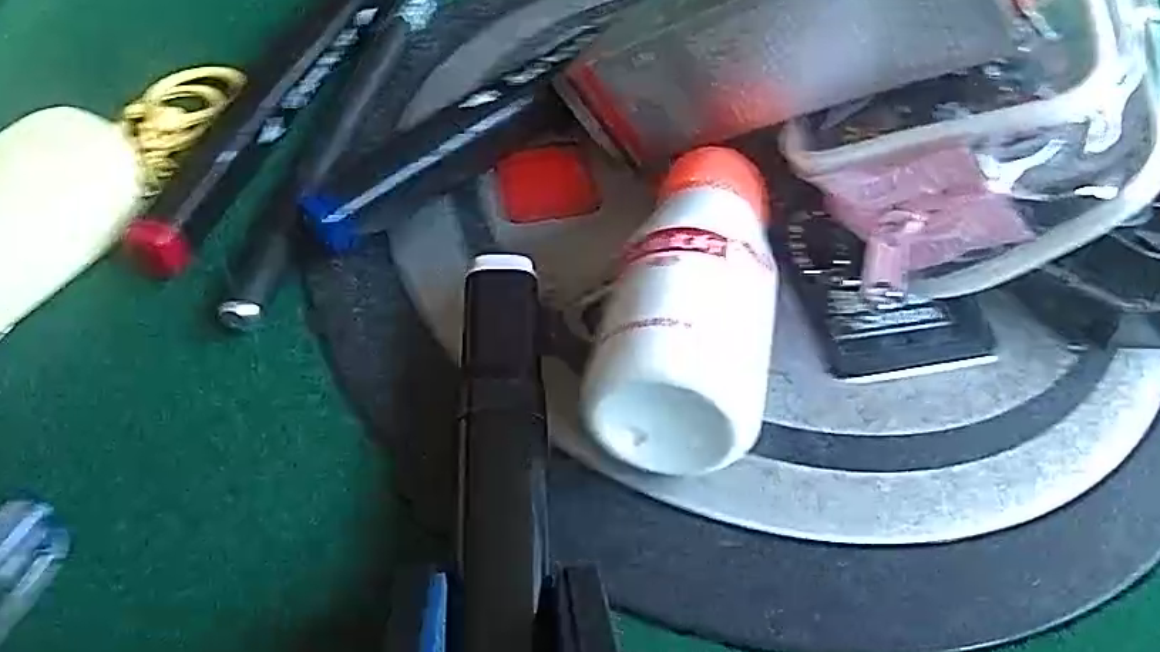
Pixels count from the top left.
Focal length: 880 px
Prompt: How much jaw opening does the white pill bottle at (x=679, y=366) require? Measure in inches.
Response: 1.1 in.

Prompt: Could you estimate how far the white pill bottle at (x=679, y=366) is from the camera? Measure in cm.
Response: 12.7 cm.

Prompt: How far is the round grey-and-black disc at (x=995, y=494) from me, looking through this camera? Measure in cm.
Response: 14.0 cm.

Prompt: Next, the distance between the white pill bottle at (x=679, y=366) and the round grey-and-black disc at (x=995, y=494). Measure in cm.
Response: 6.9 cm.

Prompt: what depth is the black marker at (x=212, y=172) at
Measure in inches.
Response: 7.3 in.

